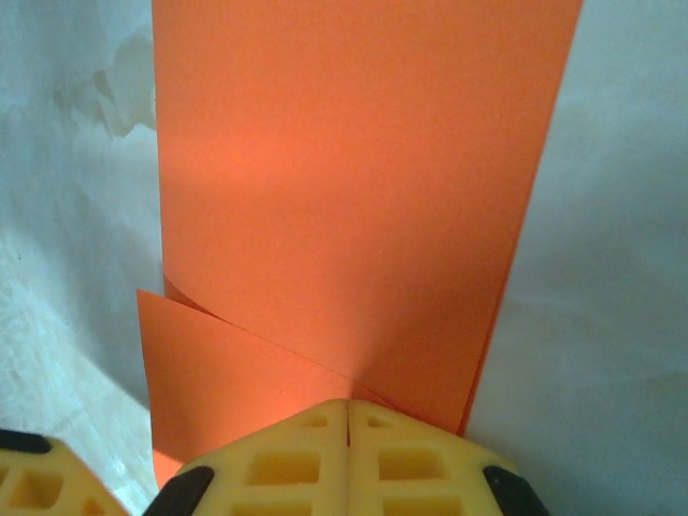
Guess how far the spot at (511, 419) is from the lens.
0.071 m
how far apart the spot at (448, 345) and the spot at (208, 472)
0.044 m
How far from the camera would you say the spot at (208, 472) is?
0.063 m
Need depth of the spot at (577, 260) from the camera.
0.060 m
